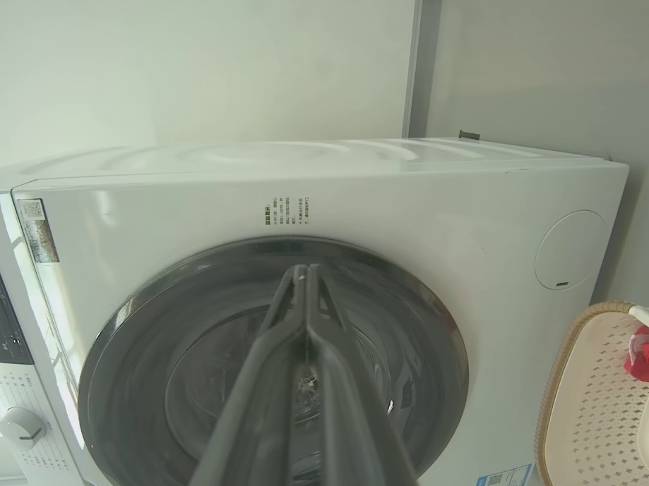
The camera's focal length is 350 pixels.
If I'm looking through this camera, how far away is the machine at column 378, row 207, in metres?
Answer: 0.400
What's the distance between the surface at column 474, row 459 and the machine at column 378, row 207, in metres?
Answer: 0.472
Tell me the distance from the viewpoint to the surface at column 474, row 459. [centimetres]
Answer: 55.5
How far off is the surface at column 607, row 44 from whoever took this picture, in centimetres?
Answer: 49.8
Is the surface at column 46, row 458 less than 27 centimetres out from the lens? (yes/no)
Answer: no
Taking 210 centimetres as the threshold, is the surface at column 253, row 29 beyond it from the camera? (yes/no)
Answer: no
